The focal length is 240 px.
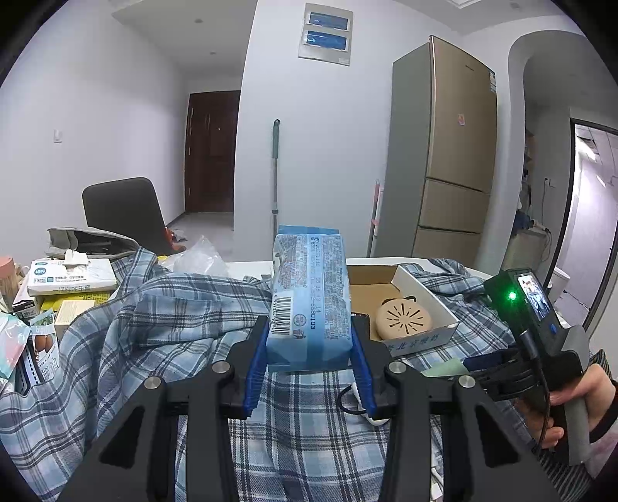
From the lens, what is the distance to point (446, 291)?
0.42 m

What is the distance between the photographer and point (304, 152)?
1.31 meters

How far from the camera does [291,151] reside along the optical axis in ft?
4.24

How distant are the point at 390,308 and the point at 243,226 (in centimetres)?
124.6

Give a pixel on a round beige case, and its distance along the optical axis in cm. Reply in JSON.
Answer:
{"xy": [403, 319], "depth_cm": 30.0}

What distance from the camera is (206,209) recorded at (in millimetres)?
3805

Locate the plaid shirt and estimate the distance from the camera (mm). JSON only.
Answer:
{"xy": [185, 316], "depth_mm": 255}

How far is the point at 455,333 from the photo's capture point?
309 mm

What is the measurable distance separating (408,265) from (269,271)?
1.064 feet

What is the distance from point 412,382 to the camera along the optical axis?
65 mm

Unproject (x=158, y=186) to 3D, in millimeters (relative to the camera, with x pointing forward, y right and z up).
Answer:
(2576, -1998, 986)

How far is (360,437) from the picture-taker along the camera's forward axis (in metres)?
0.16

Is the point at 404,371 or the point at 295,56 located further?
the point at 295,56

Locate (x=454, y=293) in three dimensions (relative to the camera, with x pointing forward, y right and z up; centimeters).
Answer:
(40.5, 28.9, -6.6)

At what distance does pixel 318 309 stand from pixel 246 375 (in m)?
0.05

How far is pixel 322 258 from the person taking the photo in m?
0.14

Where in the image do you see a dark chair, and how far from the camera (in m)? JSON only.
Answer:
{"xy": [123, 210], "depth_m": 0.669}

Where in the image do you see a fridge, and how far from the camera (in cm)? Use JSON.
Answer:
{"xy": [452, 154], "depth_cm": 93.5}

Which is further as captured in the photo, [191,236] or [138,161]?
[191,236]

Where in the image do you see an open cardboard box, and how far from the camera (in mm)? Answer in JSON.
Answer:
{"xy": [425, 293], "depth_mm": 352}

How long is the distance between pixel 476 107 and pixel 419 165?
52.1 cm

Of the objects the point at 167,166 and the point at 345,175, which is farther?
the point at 167,166

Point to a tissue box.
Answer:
(71, 272)
